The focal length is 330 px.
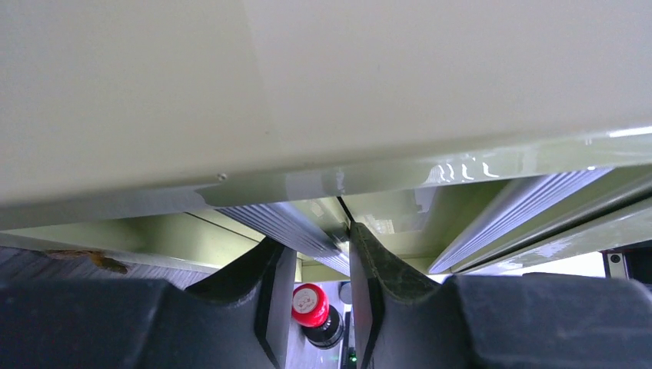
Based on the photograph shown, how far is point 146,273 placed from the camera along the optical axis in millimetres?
140

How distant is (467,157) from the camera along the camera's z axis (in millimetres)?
46

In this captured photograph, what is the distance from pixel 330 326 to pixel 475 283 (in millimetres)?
314

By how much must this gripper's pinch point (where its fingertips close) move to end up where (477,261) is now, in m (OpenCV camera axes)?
(0.084, 0.023, 0.027)

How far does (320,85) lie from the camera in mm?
48

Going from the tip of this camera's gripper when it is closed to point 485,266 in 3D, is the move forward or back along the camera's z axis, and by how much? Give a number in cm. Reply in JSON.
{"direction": "forward", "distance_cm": 2.5}

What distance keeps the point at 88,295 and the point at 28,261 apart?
0.085 meters

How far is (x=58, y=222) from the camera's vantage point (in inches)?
2.36

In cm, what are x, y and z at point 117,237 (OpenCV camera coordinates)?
(-6.6, 1.7, 10.5)

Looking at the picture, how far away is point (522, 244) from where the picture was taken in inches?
4.98

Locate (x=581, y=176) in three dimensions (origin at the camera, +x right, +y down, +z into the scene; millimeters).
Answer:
(58, -2, 75)

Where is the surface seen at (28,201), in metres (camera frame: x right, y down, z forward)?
(-0.047, 0.002, 0.051)

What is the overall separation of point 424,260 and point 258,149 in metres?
0.258

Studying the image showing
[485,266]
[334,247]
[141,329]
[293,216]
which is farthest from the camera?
[485,266]

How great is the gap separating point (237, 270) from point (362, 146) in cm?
5.1

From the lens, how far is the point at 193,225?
0.491 feet

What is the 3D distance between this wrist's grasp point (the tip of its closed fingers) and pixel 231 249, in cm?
5.8

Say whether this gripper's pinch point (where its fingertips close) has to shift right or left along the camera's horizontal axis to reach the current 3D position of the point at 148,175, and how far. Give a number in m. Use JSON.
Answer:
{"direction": "left", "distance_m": 0.023}

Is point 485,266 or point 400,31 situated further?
point 485,266

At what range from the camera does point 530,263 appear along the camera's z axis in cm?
15.3

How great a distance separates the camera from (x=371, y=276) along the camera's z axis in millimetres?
83

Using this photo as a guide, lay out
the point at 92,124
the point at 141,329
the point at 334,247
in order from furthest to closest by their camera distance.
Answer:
the point at 334,247, the point at 92,124, the point at 141,329

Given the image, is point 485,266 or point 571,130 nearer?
point 571,130

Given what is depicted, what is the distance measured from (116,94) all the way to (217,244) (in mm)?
125

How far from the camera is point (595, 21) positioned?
4.6 cm
